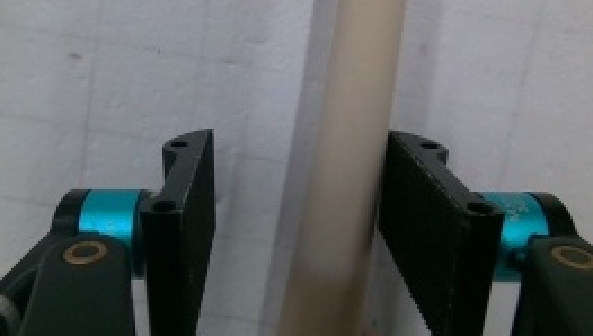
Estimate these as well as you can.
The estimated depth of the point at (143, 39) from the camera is 10.6 centimetres.
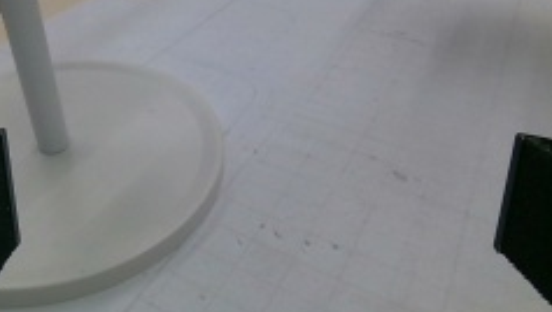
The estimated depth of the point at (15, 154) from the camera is 29.0 centimetres.
